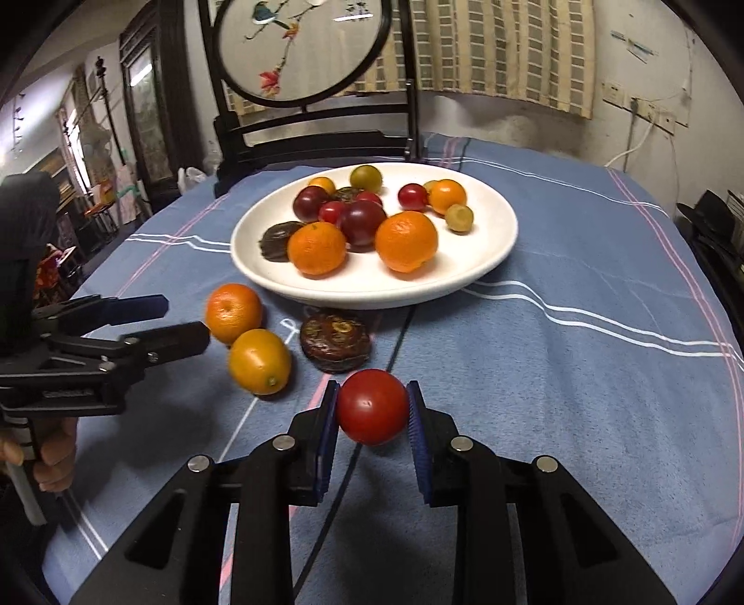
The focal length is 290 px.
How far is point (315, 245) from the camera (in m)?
0.197
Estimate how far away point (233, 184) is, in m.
0.450
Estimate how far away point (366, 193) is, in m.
0.260
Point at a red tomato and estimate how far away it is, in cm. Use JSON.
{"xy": [372, 406], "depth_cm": 10.0}
